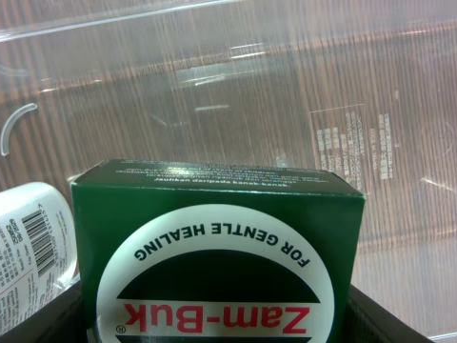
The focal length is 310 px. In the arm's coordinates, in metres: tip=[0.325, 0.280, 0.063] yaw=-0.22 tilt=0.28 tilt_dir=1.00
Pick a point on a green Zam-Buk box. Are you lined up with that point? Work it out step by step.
Green Zam-Buk box: at (218, 243)
Going straight down, the gripper lands at: (220, 283)
Error right in the picture ~ -0.002 m
Error up in the picture ~ 0.023 m
Picture right, in the arm's axes = (cos(yaw), sin(yaw)) = (cos(-0.22), sin(-0.22)) = (0.976, -0.218)
Picture up, in the arm's axes = (-sin(yaw), cos(yaw)) = (0.218, 0.976)
Move = error right * picture right + error up * picture up = -0.002 * (0.976, -0.218) + 0.023 * (0.218, 0.976) = (0.003, 0.023) m
Target = tip + move = (0.325, 0.280) + (0.003, 0.023) = (0.328, 0.303) m
Distance to move = sqrt(0.003**2 + 0.023**2) = 0.023 m
Lined up (within 0.02 m)? 0.023 >= 0.02, so no
